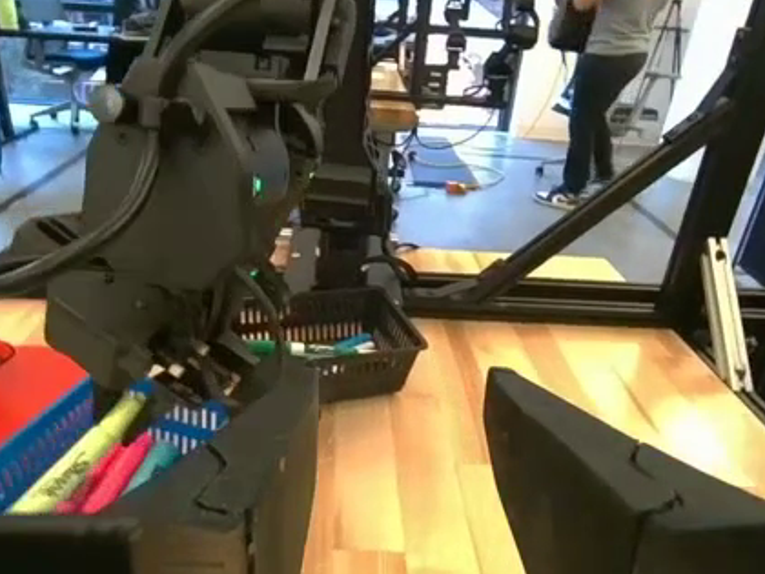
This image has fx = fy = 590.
what in-plane offset gets the end effector aligned with the yellow marker near x=50, y=491 in the wrist cam view
(a) 17.4 centimetres left and 15.2 centimetres up
(b) 17.4 centimetres right and 15.2 centimetres down
(c) 17.4 centimetres left and 15.2 centimetres down
(d) 17.4 centimetres right and 15.2 centimetres up
c
How far into the scene is the yellow marker near x=50, y=491, counting from the camera?
(a) 31.7 centimetres
(b) 15.6 centimetres
(c) 130.9 centimetres
(d) 64.4 centimetres
a
